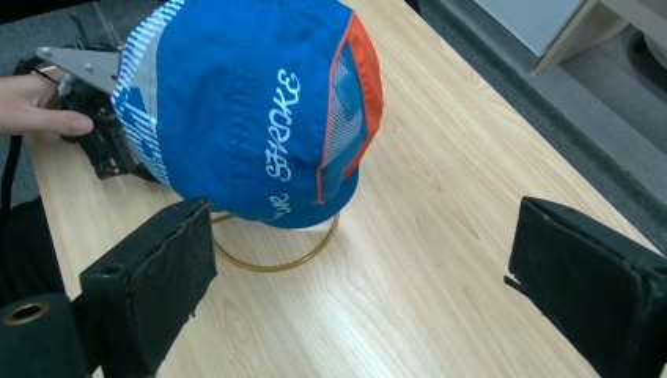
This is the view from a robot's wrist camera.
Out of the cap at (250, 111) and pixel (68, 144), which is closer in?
the cap at (250, 111)
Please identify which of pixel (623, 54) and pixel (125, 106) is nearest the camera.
pixel (125, 106)
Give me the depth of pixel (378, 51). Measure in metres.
0.539 metres
